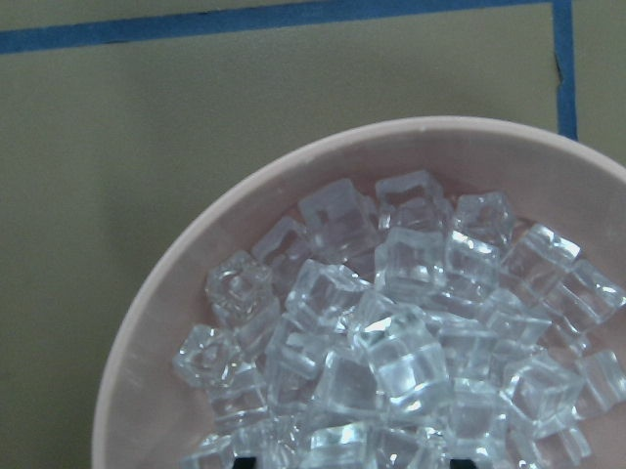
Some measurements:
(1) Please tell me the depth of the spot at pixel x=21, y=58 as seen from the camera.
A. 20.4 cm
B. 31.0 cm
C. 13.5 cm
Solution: A.
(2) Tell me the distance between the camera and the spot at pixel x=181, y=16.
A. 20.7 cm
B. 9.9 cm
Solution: A.
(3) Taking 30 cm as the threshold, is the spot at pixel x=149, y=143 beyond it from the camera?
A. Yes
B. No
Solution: B.
